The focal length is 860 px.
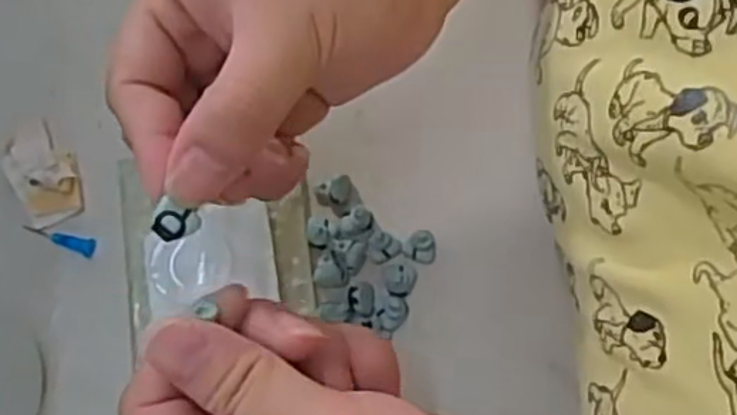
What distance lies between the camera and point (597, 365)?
0.845 ft

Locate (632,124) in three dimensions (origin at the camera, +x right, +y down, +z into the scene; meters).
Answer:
(0.071, -0.022, 0.229)

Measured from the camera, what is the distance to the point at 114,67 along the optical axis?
0.794 feet

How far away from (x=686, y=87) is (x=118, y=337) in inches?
8.59

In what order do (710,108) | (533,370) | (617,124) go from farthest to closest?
(533,370)
(617,124)
(710,108)

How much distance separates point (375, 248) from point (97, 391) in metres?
0.12

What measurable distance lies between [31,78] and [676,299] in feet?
0.89

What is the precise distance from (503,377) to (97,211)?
0.550 feet

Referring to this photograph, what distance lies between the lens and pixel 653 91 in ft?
0.74

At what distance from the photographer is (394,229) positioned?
1.085 ft

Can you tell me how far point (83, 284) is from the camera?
0.33 m

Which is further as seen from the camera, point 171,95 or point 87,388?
point 87,388

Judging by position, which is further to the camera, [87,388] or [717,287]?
[87,388]

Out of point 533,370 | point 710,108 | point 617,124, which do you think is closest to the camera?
point 710,108

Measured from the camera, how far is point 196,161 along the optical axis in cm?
22.9

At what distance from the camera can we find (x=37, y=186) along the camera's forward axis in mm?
340

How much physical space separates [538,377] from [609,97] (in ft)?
0.39

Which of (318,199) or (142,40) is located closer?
(142,40)

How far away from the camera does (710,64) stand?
0.21 metres

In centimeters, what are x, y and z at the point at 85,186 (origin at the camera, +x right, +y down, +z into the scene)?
(-11.1, -0.8, 34.0)

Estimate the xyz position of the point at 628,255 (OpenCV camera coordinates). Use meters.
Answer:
(0.073, 0.013, 0.240)

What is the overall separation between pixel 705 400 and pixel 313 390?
0.10 metres

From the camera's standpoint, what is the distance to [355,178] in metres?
0.34
